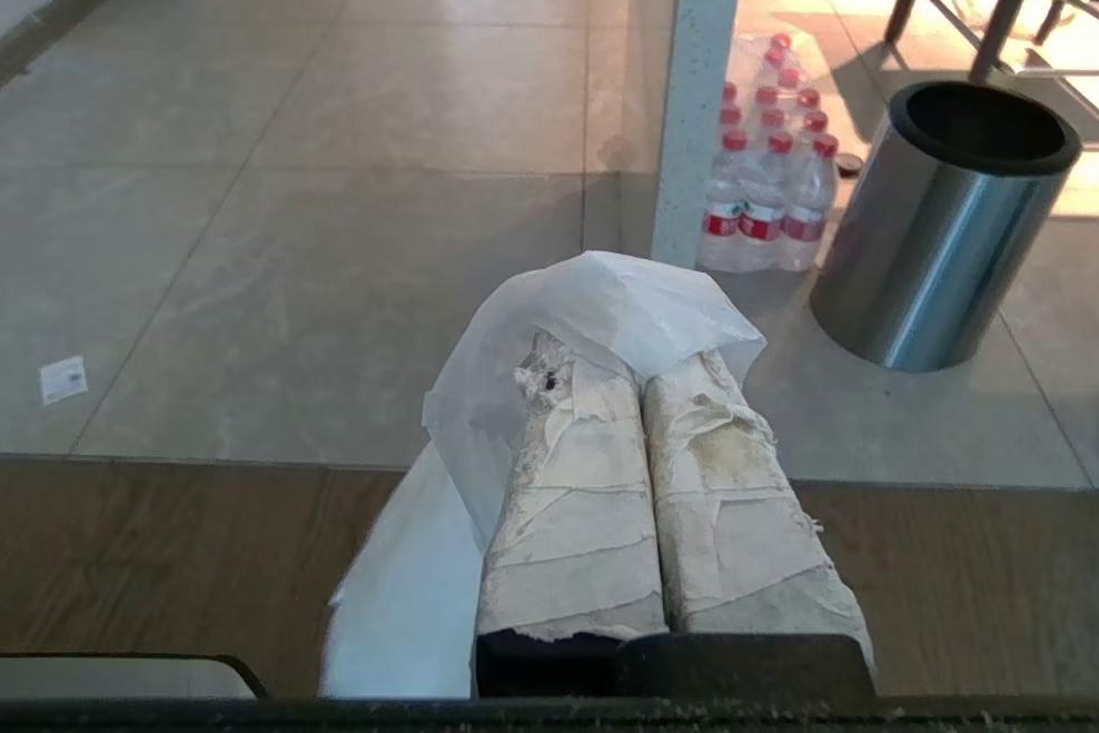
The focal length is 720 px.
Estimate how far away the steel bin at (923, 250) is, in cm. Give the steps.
Actual size: about 37.8 cm
Opposite edges: (869, 359), (1003, 90)
Apparent size = sqrt((1003 - 869)^2 + (359 - 90)^2) = 301 px
Depth = focal length * actual size / apparent size = 720 * 37.8 / 301 = 90.4 cm
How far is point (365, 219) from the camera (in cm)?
122.8
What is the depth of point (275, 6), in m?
1.838
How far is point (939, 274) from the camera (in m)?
0.886
